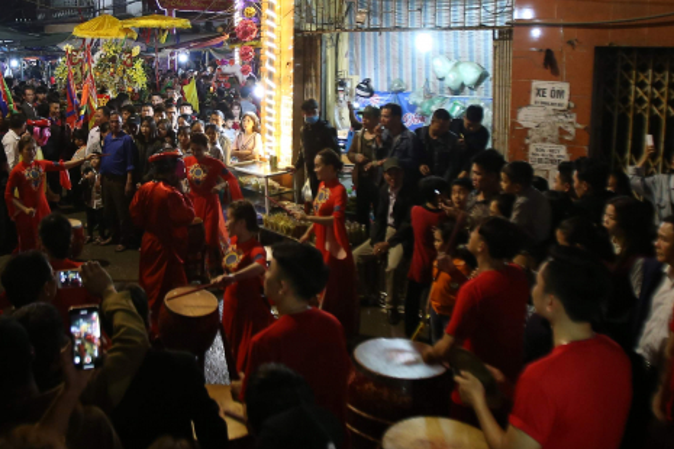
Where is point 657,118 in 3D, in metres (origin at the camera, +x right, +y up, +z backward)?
(3.66, 1.29, -8.65)

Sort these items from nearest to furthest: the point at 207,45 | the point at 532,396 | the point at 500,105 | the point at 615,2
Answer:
the point at 532,396, the point at 615,2, the point at 500,105, the point at 207,45

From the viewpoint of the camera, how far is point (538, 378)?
10.3ft

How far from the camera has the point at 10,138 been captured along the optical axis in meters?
9.56

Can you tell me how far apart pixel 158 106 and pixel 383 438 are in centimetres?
1058

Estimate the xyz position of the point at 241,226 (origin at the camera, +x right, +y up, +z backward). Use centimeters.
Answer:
(-74, -1, -524)

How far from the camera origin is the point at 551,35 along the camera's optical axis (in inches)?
356

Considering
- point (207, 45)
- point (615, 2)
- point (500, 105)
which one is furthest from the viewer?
point (207, 45)

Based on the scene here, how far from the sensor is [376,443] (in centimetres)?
420

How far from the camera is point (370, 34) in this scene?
12.3 m

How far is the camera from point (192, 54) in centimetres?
3179

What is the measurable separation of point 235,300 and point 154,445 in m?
2.05

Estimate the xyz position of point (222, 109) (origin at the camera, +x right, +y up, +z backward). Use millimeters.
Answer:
(-3023, 3044, -17751)

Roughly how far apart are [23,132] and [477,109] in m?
6.51

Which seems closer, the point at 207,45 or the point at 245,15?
the point at 245,15

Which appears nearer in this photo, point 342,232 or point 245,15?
point 342,232

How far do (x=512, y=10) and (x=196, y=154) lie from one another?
192 inches

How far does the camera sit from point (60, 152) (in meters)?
11.8

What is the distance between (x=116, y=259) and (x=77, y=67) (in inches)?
273

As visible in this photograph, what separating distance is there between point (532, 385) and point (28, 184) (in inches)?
233

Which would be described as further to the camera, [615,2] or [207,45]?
[207,45]

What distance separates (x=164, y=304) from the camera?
16.9 feet

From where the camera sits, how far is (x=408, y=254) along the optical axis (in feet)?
24.1
